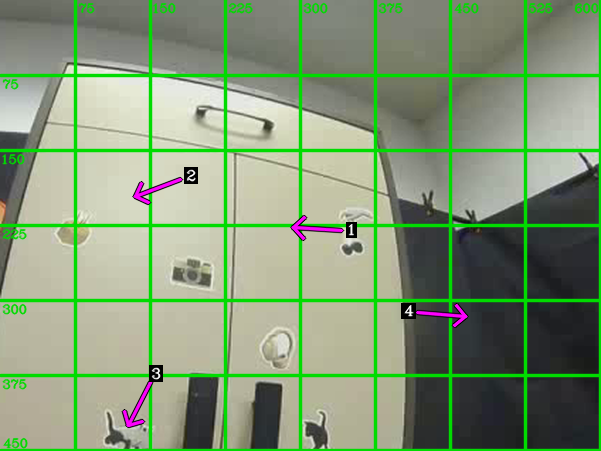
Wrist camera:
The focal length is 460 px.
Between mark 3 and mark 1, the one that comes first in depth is mark 3.
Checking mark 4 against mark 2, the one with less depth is mark 2.
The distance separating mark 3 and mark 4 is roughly 1.034 m.
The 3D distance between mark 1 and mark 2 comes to 0.211 m.
